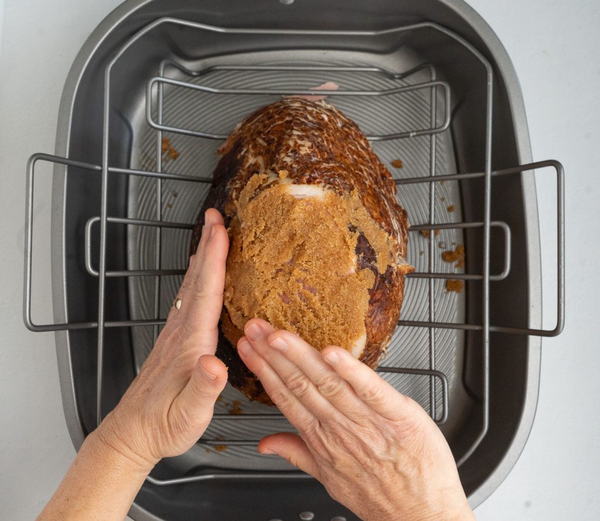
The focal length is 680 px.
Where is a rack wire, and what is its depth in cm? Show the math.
Position in the image: (397, 135)
Edge pixels: (27, 190), (561, 227)
Size in the image = sqrt((561 - 27)**2 + (227 - 190)**2) = 535 px
True size ~ 37.5 cm
Distance from the camera = focal length * true size / size in the image = 680 * 37.5 / 535 = 47.7 cm
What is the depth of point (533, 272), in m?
0.478
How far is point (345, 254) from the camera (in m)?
0.397
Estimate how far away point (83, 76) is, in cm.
47.7
